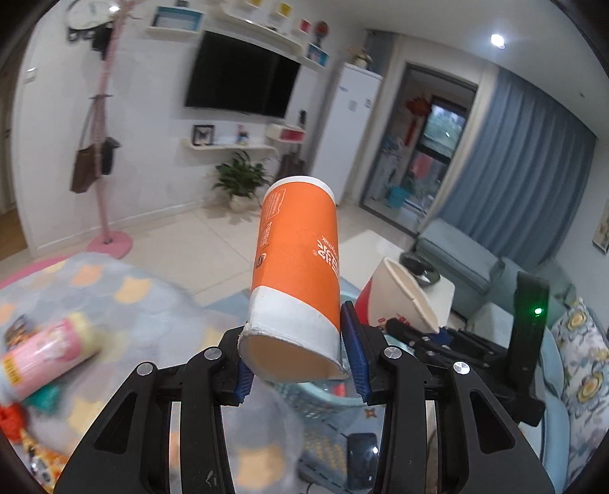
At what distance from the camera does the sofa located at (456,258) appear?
Roughly 1.46 metres from the viewpoint.
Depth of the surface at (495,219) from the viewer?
The camera is 2.00 metres from the surface at (495,219).
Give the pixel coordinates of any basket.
(316,398)
